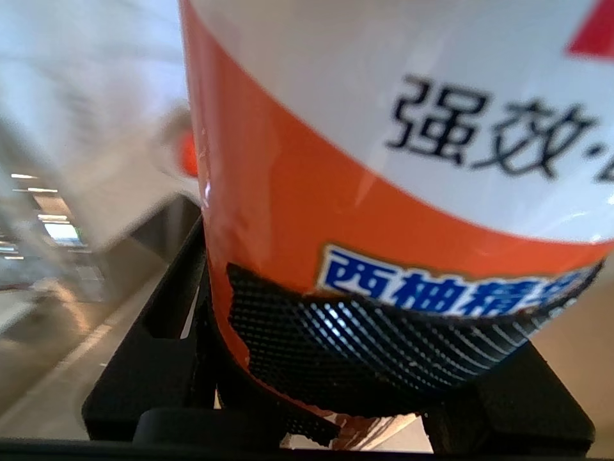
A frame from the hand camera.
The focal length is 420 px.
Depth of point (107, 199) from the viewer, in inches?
approx. 24.6 in

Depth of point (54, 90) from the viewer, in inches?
approx. 17.5 in

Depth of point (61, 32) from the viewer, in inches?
approx. 16.1 in

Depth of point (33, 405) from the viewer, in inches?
approx. 23.3 in

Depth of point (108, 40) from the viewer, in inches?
approx. 18.3 in

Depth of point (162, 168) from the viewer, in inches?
approx. 27.3 in

